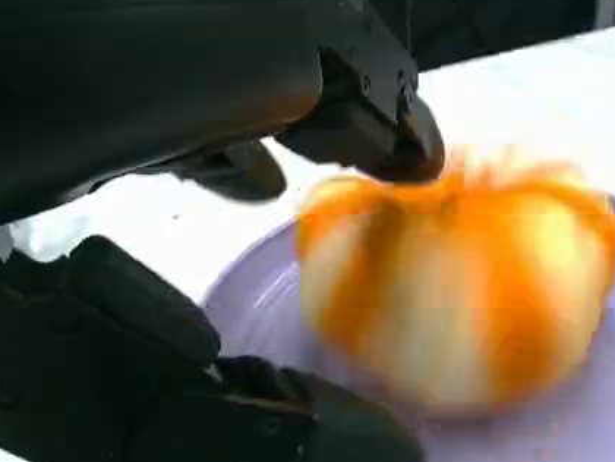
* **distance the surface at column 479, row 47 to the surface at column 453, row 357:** 74 centimeters
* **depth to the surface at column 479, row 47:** 82 centimeters
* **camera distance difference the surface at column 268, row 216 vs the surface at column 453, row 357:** 19 centimeters
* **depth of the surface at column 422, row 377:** 17 centimeters
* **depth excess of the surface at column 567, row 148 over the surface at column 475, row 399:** 19 centimeters
